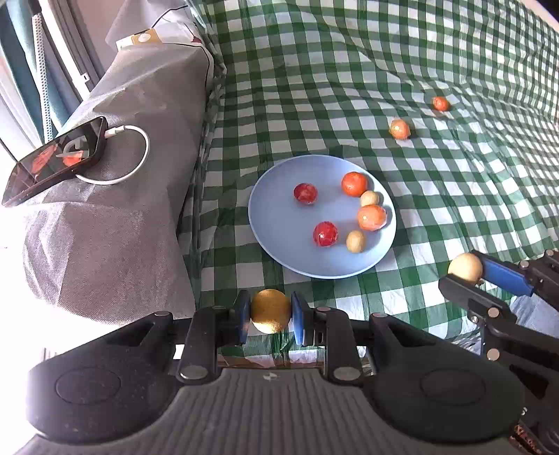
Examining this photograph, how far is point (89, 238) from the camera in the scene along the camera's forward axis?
18.6cm

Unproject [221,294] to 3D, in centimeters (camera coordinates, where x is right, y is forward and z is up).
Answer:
(-6.0, 29.7, -7.2)

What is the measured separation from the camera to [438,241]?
322mm

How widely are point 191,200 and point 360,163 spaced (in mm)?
276

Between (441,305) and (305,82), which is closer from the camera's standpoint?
(441,305)

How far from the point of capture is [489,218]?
1.097ft

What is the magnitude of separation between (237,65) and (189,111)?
0.27 m

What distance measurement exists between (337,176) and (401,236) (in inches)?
5.05

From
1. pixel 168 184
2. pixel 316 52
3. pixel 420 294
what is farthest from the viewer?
pixel 316 52

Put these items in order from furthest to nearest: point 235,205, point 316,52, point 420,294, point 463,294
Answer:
point 316,52, point 235,205, point 420,294, point 463,294

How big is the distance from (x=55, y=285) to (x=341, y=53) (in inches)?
26.34

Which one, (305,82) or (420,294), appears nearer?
(420,294)

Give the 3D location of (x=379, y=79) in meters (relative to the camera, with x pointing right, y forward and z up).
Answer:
(0.258, 0.504, 0.366)

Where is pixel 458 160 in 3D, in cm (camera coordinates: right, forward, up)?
(37.2, 40.7, 14.6)

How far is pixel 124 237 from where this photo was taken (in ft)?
0.67

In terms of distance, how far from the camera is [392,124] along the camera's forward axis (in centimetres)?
42.5

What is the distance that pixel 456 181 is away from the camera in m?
0.38

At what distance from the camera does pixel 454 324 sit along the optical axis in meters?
0.27

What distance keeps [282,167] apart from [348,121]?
20.3 centimetres

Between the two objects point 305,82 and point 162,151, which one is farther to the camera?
point 305,82

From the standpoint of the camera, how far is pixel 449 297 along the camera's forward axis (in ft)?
0.44

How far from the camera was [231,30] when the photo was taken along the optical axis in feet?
1.55

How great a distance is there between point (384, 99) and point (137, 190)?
546 mm
